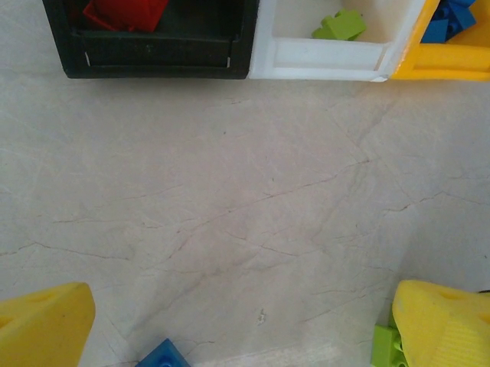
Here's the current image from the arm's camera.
<question>If the camera rolled a full turn around its lens axis, which side of the image would the green lego @ (383, 346) be on, right or left?
A) right B) left</question>
<answer>A</answer>
<question>Hit the blue lego @ (162, 355) sideways toward the nearest side edge of the frame. Which way is that, left or right?
A) right B) left</question>
<answer>B</answer>
<question>Does hugging the right side of the frame give less or more clearance from the white bin @ (321, 57) than hugging the left side?
A) more B) less</question>
<answer>B</answer>
<question>If things can only be pushed leftward in the camera's view, which of the green lego @ (383, 346) or the blue lego @ (162, 355) should be pushed to widen the gap between them?
A) the blue lego B) the green lego</question>
<answer>A</answer>
